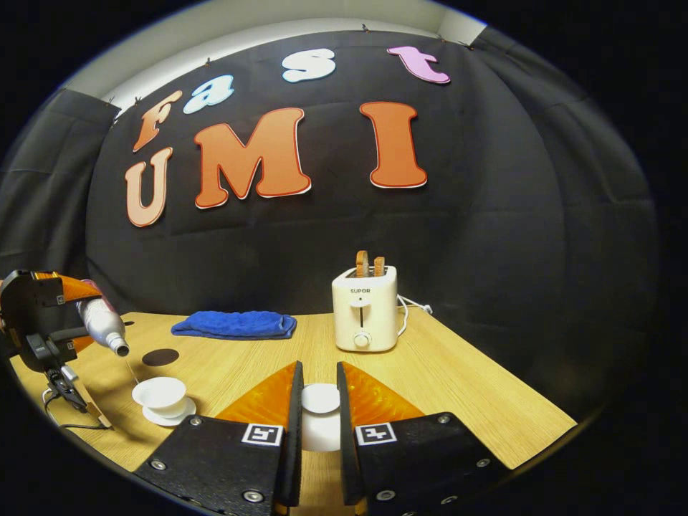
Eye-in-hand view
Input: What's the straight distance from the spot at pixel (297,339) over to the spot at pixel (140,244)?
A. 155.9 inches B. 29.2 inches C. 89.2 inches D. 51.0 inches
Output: B
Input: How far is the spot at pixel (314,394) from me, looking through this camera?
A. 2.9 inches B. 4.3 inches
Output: B
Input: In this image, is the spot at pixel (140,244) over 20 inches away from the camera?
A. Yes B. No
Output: A
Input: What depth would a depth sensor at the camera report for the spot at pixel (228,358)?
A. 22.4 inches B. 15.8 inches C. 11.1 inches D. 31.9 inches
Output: B
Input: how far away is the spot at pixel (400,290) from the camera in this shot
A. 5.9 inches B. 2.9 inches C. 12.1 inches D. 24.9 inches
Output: D
